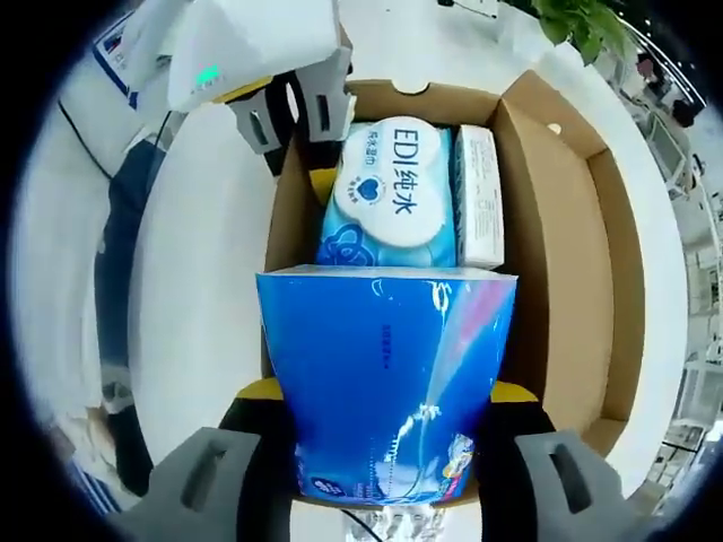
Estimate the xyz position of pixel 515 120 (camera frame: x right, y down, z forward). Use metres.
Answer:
(0.106, -0.118, 0.129)

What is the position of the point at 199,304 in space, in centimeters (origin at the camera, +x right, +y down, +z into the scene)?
(-18.4, 3.0, 19.8)

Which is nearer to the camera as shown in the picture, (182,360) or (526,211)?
(526,211)

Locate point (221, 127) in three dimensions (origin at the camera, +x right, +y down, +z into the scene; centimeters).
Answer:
(-22.2, -21.4, 24.0)

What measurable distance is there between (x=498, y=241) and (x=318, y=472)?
0.527 feet

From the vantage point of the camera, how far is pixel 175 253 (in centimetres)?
20.8

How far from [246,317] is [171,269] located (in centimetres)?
13.2

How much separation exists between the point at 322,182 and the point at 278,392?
0.467ft

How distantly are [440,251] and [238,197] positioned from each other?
0.212 m

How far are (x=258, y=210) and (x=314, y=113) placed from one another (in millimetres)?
129

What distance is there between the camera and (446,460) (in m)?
0.072

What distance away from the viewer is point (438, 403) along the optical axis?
0.072 meters

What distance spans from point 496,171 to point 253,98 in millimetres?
173

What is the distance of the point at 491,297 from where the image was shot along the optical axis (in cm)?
7.7

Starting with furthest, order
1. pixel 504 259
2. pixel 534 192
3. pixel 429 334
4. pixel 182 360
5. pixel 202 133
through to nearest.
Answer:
pixel 202 133
pixel 182 360
pixel 504 259
pixel 534 192
pixel 429 334

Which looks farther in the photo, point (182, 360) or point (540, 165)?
point (182, 360)

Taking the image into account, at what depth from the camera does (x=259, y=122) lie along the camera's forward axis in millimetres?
121

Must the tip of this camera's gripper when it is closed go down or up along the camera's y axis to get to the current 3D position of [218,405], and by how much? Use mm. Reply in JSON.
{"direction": "down", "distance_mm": 80}

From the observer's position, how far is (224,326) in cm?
19.3

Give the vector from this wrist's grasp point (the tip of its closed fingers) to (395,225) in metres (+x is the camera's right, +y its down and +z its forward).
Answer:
(0.001, -0.086, 0.016)

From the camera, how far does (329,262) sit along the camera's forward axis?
6.01 inches

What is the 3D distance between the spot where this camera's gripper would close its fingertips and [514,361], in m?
0.078

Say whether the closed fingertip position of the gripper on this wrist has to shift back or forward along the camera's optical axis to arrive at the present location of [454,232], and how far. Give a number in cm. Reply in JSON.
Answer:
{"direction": "forward", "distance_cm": 3.0}

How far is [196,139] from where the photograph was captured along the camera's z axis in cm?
23.9

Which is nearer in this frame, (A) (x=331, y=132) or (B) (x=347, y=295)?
(B) (x=347, y=295)

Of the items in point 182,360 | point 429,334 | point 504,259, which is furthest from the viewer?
point 182,360

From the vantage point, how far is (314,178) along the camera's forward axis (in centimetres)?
16.1
